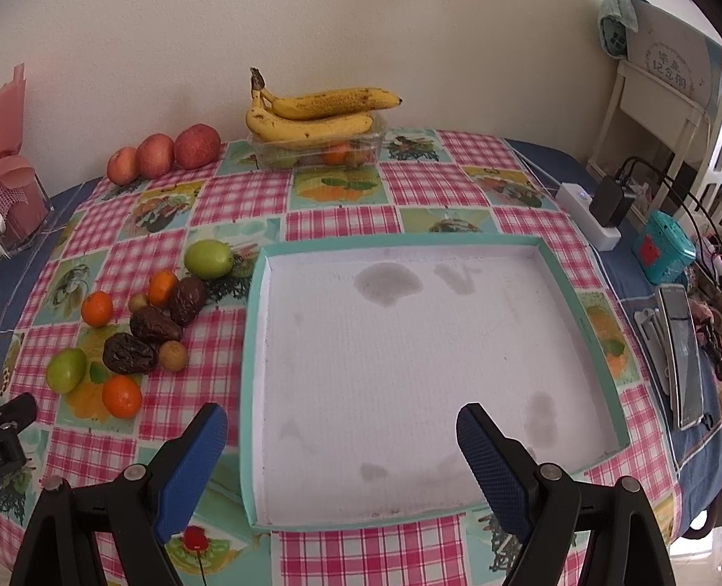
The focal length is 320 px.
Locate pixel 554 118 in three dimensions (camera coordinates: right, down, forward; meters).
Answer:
(0.402, -0.367, 0.495)

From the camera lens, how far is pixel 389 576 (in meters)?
0.143

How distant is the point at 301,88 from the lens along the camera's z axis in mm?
446

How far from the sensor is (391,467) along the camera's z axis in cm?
19.2

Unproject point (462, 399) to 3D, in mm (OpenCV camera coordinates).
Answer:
(78, 79, 223)

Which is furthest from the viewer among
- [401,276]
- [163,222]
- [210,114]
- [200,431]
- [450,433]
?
[210,114]

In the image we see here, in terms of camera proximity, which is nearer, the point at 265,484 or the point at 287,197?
the point at 265,484

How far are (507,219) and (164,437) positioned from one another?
42.0 cm

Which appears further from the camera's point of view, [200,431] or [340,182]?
[340,182]

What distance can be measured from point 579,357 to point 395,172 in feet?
1.038

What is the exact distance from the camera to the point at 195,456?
7.4cm

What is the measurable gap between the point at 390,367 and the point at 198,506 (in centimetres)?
18.0

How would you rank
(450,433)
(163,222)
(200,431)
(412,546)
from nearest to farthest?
(200,431)
(412,546)
(450,433)
(163,222)

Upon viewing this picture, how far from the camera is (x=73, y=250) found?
0.327m

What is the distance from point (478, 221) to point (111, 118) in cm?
65.5

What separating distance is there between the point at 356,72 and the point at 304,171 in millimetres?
211

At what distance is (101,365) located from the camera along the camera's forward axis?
0.745 feet

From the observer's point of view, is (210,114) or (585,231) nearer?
(585,231)

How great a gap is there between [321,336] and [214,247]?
134 millimetres

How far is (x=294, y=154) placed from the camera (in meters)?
0.374

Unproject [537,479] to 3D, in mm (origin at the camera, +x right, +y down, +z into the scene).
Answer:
(47, 47, 63)

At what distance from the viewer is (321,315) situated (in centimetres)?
26.6

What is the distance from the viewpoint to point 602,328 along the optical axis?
10.57 inches
